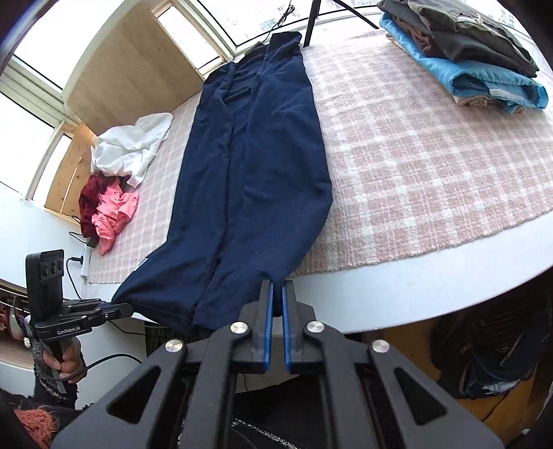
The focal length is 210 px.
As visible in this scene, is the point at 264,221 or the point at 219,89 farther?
the point at 219,89

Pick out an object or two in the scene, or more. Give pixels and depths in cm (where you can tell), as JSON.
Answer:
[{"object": "dark tripod leg", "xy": [311, 20]}, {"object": "crumpled white cloth", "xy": [131, 148], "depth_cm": 49.5}]

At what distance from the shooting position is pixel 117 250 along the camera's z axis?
44.4 centimetres

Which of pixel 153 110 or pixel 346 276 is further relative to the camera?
pixel 153 110

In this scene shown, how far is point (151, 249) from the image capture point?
362 millimetres

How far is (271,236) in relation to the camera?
237 millimetres

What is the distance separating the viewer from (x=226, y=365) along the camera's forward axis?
0.185 ft

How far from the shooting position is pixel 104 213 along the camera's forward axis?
0.446 metres

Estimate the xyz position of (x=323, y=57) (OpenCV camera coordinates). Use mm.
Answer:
(99, -362, 333)

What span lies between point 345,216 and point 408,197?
0.076 m

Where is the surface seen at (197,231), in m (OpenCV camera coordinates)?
(-0.121, 0.004, 0.308)

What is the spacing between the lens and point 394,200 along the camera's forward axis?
20.7cm

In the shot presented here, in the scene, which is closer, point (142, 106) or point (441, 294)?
point (441, 294)

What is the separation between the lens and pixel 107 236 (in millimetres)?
443

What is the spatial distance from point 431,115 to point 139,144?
703 millimetres

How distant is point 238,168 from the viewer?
30.9 centimetres

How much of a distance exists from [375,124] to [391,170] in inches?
3.01

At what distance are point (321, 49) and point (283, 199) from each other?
39.2cm
